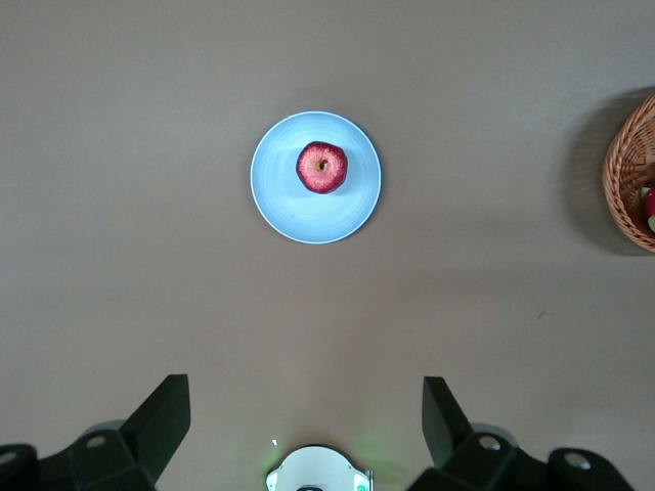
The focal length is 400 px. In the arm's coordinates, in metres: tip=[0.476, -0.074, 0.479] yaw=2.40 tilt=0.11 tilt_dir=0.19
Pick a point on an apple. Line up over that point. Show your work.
Apple: at (321, 166)
Where the gripper would land: (343, 238)
Gap right in the image ≈ -0.026 m
Gap up in the image ≈ 0.109 m
Image right, in the arm's axes = (cos(yaw), sin(yaw)) = (cos(2.40), sin(2.40)) = (-0.737, 0.675)
Image up, in the arm's axes = (-sin(yaw), cos(yaw)) = (-0.675, -0.737)
Move = gap right * image right + gap up * image up = -0.026 * (-0.737, 0.675) + 0.109 * (-0.675, -0.737) = (-0.054, -0.098) m
New position = tip + move = (0.476, -0.074) + (-0.054, -0.098) = (0.422, -0.172) m
Length of the move = sqrt((-0.054)^2 + (-0.098)^2) = 0.112 m
Lined up before the move (within 0.02 m)? 0.112 >= 0.02, so no
